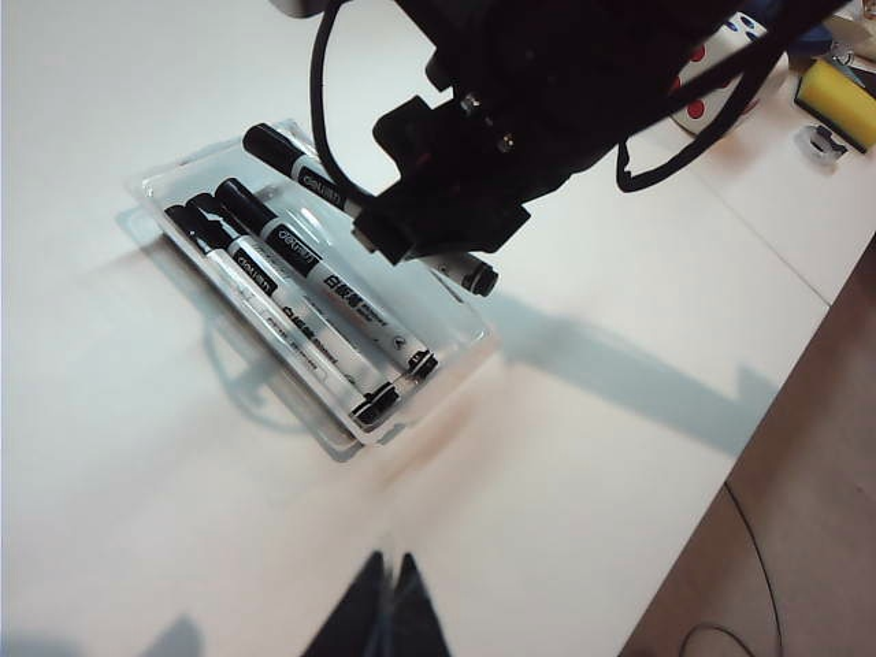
finger-to-marker @ (318, 274) gap ... 24.0 cm
